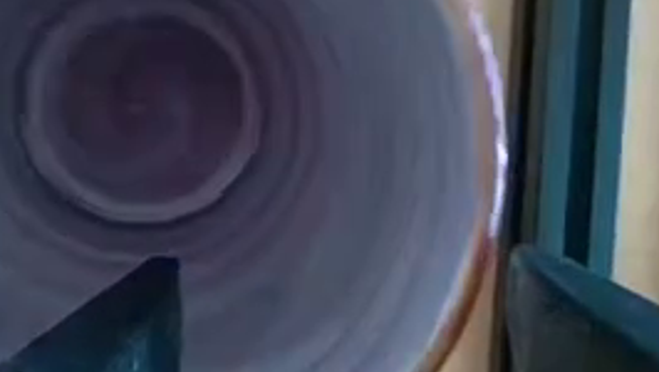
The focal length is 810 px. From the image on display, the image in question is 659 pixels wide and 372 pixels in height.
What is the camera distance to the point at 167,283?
0.09 meters

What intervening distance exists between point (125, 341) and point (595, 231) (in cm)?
14.3

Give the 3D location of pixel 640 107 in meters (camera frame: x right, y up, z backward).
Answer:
(0.076, 0.019, -0.204)

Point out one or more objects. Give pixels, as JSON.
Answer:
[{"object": "dull purple mug", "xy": [115, 90]}]

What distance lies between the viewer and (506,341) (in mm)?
205

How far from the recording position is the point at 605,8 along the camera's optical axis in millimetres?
191

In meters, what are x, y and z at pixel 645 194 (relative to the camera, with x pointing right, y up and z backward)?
(0.077, -0.002, -0.206)

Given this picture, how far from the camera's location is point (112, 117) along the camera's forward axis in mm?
155

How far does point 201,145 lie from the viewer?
0.521 ft

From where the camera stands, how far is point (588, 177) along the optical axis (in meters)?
0.19

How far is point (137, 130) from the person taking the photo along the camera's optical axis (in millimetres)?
157

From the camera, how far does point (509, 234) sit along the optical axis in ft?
0.66
